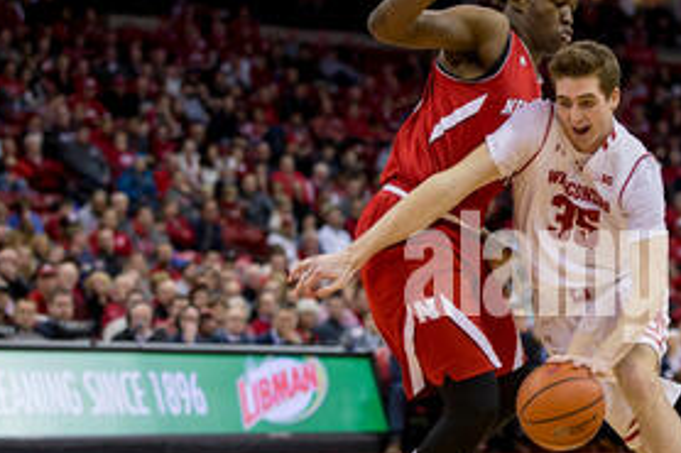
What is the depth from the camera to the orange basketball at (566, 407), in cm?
566.0
